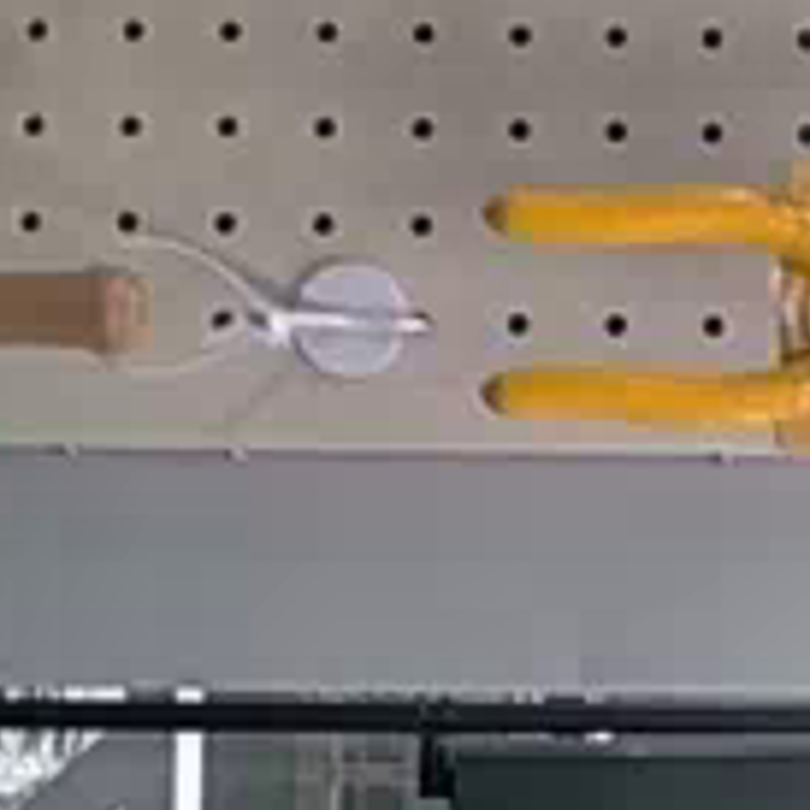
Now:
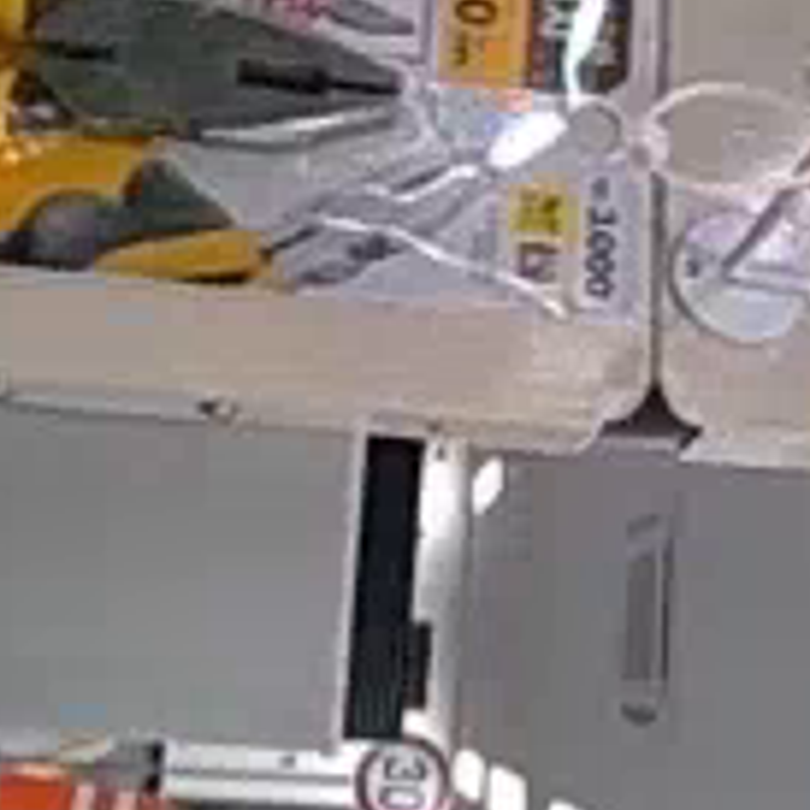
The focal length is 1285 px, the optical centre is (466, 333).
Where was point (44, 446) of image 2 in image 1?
[746, 487]
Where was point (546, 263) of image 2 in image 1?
out of view
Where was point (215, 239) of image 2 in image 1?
out of view
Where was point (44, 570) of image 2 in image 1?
[756, 578]
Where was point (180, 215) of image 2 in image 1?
out of view
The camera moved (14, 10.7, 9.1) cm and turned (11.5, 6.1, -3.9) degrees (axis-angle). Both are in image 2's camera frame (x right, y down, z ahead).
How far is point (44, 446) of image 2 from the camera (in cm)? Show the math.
Same point in image 1: (746, 487)
Lens distortion: small
Without the rotation = (746, 487) rotated by (-11.5, -6.1, 3.9) degrees = (594, 769)
Disparity in x = 594 − 44 = 550 px
Pixels from centre = 594 − 466 = 128 px
Depth = (focal length × move right − pixels from centre × move ahead) / disparity = (1285 × 14 − 128 × 9.1) / 550 = (17990 − 1164.8) / 550 = 16825.2 / 550 = 30.6 cm
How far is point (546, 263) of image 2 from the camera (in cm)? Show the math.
Same point in image 1: out of view, so can't triangulate
Depth by eye ≈ 22.4 cm
